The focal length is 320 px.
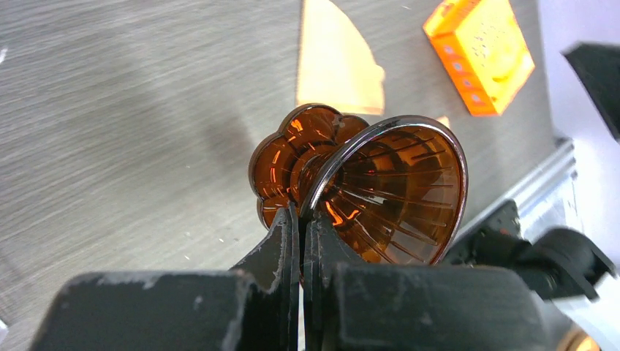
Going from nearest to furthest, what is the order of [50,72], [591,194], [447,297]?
[447,297], [50,72], [591,194]

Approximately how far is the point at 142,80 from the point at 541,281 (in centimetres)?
48.4

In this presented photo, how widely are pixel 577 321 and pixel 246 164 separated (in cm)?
43.1

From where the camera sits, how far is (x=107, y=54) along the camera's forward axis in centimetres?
25.1

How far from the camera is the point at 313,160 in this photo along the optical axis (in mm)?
148

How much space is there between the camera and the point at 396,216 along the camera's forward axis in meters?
0.20

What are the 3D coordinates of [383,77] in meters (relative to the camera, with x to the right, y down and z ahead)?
(0.088, -0.118, 0.379)

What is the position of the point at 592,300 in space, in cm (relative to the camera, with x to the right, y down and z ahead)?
(31.9, 14.1, 35.4)

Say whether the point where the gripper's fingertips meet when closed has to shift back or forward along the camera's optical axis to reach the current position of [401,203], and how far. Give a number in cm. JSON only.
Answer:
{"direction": "forward", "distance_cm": 4.8}

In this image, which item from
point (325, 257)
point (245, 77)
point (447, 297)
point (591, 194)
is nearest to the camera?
point (447, 297)

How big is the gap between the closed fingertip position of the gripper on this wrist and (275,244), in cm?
5.3

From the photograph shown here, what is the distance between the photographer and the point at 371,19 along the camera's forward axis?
361 mm

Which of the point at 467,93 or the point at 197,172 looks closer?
the point at 197,172

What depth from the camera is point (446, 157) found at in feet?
0.54

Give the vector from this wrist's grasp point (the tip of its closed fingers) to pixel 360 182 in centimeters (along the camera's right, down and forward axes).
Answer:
(3.8, -1.4, 6.5)

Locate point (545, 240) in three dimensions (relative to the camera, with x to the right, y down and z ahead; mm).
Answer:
(299, 82, 396)

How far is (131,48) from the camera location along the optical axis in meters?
0.26

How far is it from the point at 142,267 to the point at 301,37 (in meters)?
0.27

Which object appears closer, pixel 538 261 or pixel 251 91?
pixel 251 91

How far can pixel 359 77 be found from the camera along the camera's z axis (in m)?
0.36

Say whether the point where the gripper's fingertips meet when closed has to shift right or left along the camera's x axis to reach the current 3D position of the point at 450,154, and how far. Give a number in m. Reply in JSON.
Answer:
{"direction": "right", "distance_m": 0.075}

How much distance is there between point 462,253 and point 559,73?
1.203ft

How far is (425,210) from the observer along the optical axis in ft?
0.61

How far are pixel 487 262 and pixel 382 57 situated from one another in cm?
32.8

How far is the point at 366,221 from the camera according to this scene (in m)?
0.21

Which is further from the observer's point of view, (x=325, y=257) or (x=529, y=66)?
(x=529, y=66)

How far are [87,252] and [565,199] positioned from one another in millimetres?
781
